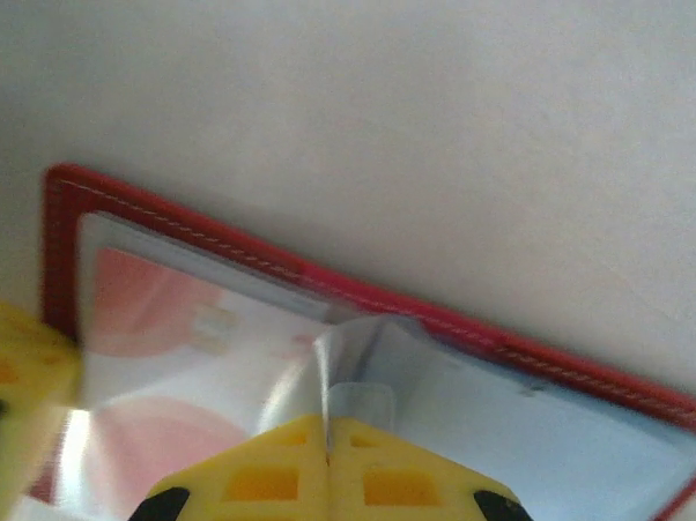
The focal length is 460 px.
Measured sideways from the fingers, the position of the card holder at (442, 322) is 2.4 cm right.
The vertical component of the card holder at (442, 322)'s offset from the gripper axis, in the wrist image, is 1.9 cm up.
